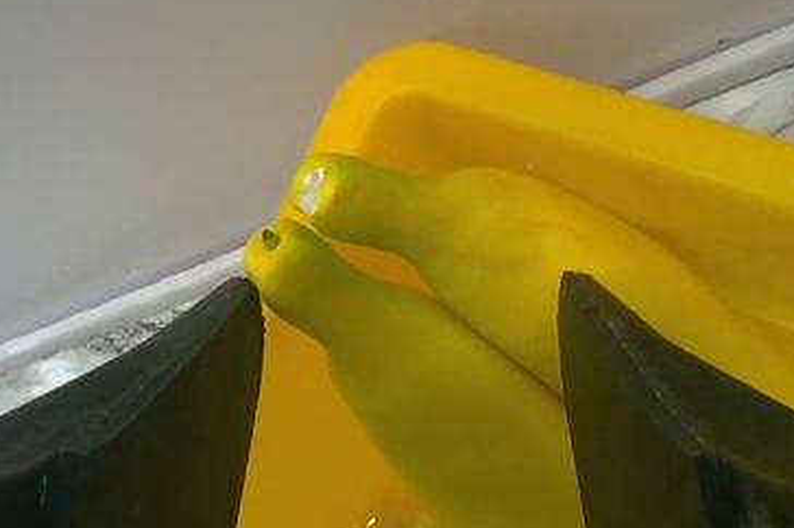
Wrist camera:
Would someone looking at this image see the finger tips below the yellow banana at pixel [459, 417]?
No.
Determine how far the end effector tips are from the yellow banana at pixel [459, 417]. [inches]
It's 0.9 inches.
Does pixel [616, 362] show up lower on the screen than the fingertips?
Yes.
